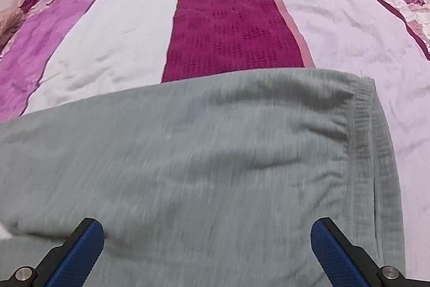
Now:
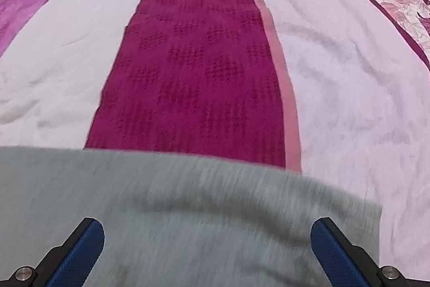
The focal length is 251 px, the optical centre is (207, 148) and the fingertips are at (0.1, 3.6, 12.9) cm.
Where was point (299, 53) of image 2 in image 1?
[305, 20]
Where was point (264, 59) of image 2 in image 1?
[282, 26]
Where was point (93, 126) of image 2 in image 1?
[165, 72]
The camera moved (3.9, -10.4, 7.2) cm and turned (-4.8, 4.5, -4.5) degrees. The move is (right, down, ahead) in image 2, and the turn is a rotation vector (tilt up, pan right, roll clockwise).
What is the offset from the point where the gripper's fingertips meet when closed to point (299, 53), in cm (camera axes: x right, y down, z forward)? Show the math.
Same point in image 1: (305, 20)
Lens distortion: too large to triangulate
Depth by eye ≈ 23.2 cm
Right of the camera ≈ 9.5 cm
Down from the camera ≈ -9.7 cm
From the fingertips = (right, down, depth) - fingertips = (9.5, -9.7, 23.2) - (0.1, 3.6, 12.9) = (9.4, -13.3, 10.3) cm
If I closed now, would that point be between the fingertips? no
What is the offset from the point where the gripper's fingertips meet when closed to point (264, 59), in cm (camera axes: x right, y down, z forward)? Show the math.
Same point in image 1: (282, 26)
Lens distortion: too large to triangulate
Depth by eye ≈ 23.5 cm
Right of the camera ≈ 5.7 cm
Down from the camera ≈ -8.9 cm
From the fingertips = (right, down, depth) - fingertips = (5.7, -8.9, 23.5) - (0.1, 3.6, 12.9) = (5.6, -12.5, 10.6) cm
If I closed now, would that point be between the fingertips? no
